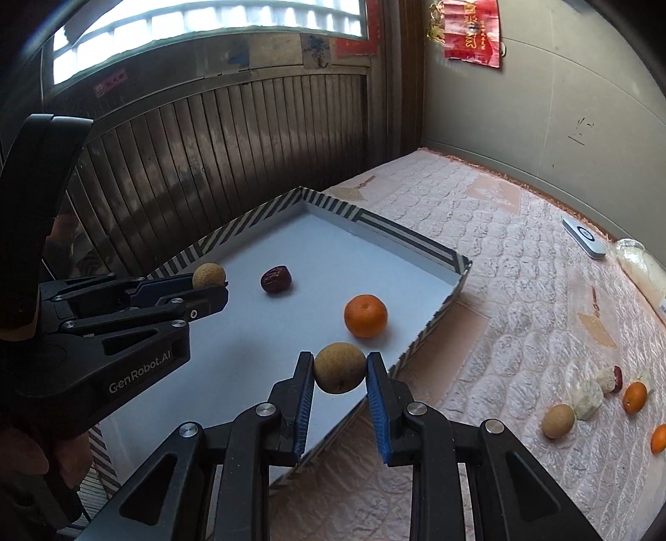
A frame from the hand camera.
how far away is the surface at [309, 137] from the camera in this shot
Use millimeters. Somewhere near 431mm.
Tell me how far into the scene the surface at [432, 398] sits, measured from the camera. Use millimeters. Somewhere near 156mm.
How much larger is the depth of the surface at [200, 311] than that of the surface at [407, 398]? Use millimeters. 51mm.
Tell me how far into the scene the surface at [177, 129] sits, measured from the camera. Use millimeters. Around 243mm.
